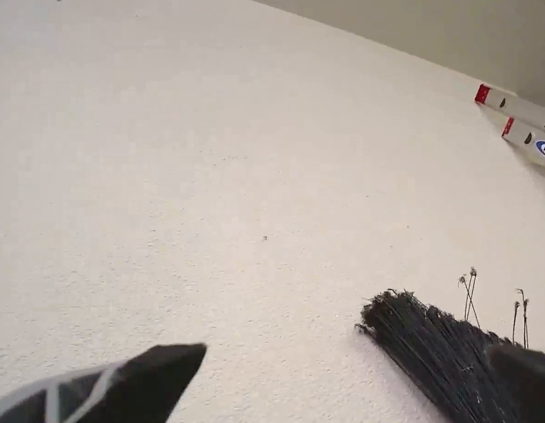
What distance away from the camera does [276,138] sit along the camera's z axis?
2.844 ft

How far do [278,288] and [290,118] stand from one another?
0.525m

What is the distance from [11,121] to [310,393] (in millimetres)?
591

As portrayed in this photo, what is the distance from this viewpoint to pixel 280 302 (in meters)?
0.513

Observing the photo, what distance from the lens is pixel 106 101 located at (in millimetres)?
816

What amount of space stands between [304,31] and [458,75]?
30.32 inches

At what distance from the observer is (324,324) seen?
1.648ft

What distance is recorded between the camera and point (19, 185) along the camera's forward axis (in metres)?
0.571

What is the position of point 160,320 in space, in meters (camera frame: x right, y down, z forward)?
(-0.114, 0.108, 0.455)

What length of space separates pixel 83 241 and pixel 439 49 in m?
1.914

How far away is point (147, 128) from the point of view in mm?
771

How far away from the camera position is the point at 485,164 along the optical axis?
1087mm

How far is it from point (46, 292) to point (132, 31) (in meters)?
0.919

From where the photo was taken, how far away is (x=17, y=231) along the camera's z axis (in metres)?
0.506

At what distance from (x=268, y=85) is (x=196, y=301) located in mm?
741

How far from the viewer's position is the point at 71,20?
1.136m

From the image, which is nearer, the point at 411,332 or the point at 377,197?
the point at 411,332

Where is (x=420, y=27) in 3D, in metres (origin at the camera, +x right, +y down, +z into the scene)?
(0.650, -0.834, 1.928)

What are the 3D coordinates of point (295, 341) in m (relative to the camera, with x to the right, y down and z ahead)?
(0.022, 0.138, 0.472)

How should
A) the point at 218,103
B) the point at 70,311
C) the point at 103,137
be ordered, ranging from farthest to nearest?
the point at 218,103
the point at 103,137
the point at 70,311

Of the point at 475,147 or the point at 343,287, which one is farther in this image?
the point at 475,147

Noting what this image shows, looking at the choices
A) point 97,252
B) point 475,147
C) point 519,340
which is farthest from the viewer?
point 475,147

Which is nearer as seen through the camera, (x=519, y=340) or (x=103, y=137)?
(x=519, y=340)
